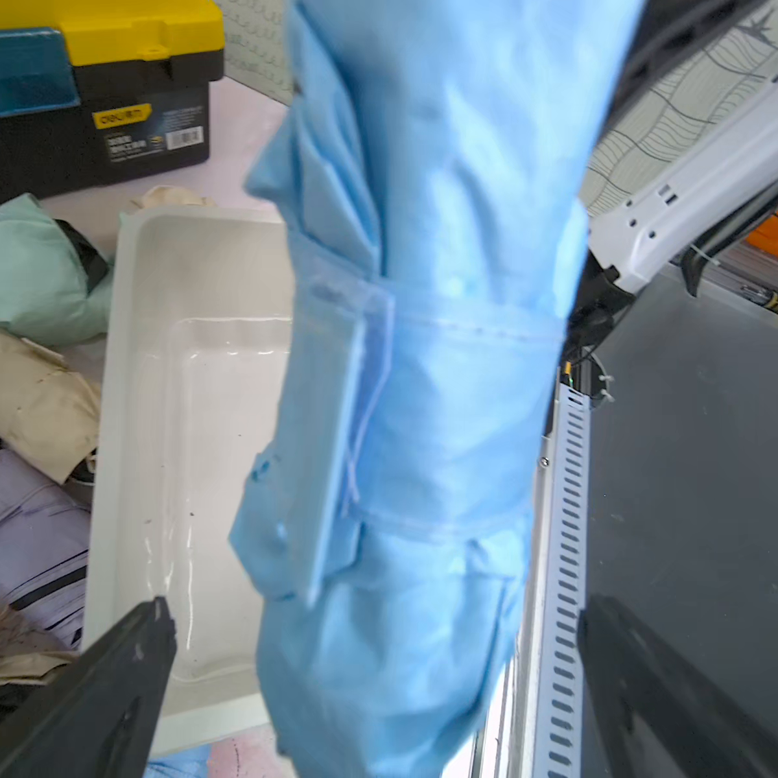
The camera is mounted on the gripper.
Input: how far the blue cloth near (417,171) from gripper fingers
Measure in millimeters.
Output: 86
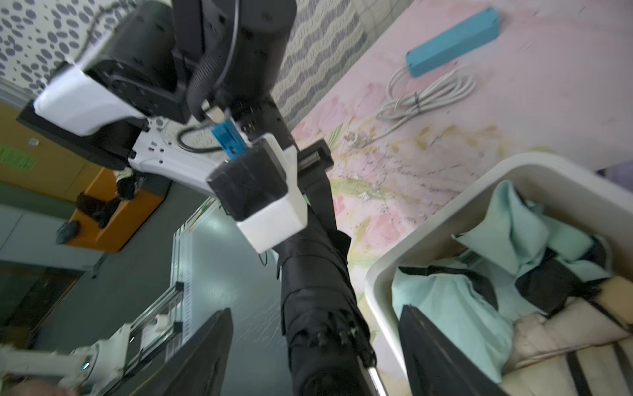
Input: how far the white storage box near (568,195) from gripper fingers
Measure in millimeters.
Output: 248
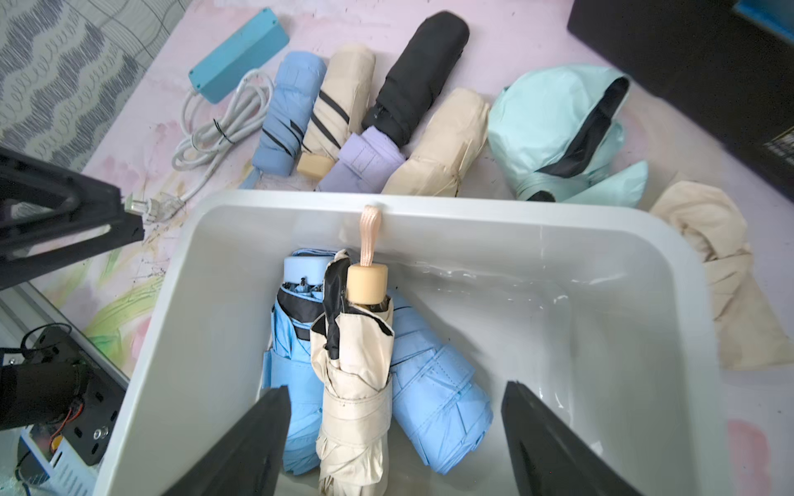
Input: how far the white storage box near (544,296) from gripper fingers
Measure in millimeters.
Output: 213
